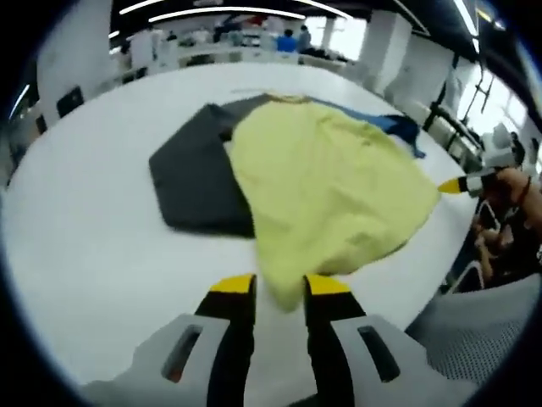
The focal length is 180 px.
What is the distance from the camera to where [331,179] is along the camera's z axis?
0.716 feet

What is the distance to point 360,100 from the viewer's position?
549mm

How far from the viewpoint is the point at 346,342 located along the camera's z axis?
47mm

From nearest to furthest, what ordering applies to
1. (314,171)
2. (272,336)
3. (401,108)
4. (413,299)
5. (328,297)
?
(328,297) → (272,336) → (413,299) → (314,171) → (401,108)

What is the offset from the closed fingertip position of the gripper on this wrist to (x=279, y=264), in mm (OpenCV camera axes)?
(4, 3, 16)

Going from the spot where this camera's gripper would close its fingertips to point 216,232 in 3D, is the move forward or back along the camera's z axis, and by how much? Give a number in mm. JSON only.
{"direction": "forward", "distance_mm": 31}

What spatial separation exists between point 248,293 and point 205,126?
0.251 m

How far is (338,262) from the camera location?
0.145 m

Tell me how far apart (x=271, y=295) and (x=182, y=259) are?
81 mm

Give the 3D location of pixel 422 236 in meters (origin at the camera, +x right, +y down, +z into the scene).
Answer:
(0.195, 0.050, 0.181)

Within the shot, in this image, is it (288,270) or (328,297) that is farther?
(288,270)

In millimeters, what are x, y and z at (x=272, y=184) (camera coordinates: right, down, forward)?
(-6, -16, 195)

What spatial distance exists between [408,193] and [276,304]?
25.3 centimetres

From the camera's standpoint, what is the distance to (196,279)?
125 mm

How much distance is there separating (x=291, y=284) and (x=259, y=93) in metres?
0.442

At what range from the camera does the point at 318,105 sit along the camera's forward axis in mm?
387

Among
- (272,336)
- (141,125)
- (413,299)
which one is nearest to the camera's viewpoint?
(272,336)

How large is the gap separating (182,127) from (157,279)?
23.7 cm

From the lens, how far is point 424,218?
0.665ft

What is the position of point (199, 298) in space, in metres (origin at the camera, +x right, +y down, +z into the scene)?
(-0.061, 0.077, 0.115)

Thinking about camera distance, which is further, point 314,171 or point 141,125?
point 141,125

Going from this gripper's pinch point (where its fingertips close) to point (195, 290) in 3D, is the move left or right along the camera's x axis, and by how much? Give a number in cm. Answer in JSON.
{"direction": "left", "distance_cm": 6.3}

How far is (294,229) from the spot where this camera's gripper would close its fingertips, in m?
0.048

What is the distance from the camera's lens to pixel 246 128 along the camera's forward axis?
26.8 centimetres

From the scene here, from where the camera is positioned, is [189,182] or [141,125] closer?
[189,182]

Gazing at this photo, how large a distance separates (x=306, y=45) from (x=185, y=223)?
16.175 feet

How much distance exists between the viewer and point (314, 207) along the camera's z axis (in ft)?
0.606
